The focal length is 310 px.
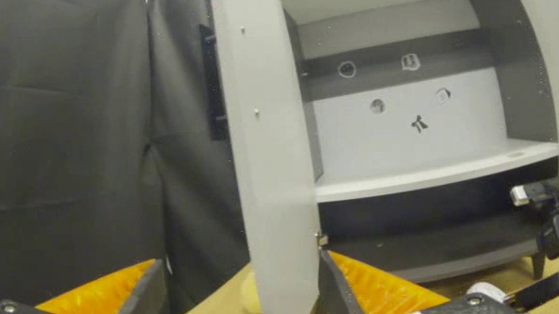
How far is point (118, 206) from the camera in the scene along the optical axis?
1.069 metres

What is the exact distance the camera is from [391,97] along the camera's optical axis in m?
0.755

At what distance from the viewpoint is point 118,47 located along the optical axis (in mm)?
1160

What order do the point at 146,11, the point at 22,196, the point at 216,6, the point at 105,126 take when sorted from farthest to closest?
the point at 146,11
the point at 105,126
the point at 22,196
the point at 216,6

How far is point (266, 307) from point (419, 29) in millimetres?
807

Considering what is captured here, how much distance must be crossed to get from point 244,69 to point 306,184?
27.6cm

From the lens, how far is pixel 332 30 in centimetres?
77.4

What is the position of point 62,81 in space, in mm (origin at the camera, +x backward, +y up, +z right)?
(-885, 294, -809)

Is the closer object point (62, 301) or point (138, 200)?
point (62, 301)

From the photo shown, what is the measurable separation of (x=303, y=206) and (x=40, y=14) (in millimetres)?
1210

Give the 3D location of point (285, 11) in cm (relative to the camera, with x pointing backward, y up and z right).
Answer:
(-68.8, 41.7, 2.6)

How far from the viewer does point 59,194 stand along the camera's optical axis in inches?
33.09

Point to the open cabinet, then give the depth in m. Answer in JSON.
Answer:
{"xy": [414, 117], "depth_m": 0.744}

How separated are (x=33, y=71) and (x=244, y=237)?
1.108 m

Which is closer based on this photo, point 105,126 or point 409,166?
point 409,166

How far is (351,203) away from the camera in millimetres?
786

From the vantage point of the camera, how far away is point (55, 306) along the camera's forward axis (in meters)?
0.087

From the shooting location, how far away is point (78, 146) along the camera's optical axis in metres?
0.938
